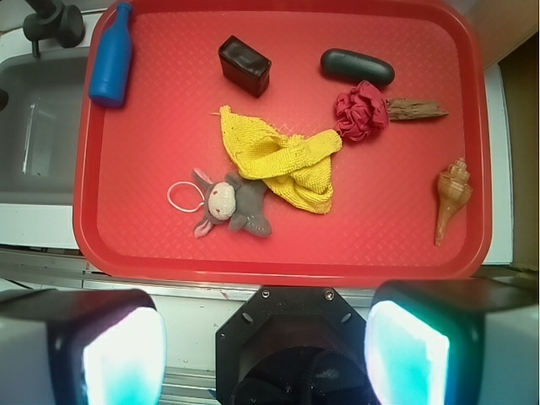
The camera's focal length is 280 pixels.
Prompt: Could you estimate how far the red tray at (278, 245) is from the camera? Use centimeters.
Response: 28.5 centimeters

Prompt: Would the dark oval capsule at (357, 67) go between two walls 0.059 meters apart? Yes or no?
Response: yes

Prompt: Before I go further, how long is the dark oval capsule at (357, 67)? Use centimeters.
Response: 7.6 centimeters

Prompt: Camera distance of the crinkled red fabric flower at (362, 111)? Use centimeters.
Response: 25.5 centimeters

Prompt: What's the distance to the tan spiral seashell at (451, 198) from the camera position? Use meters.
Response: 0.264 meters

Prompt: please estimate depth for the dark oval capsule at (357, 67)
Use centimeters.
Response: 27.4 centimeters

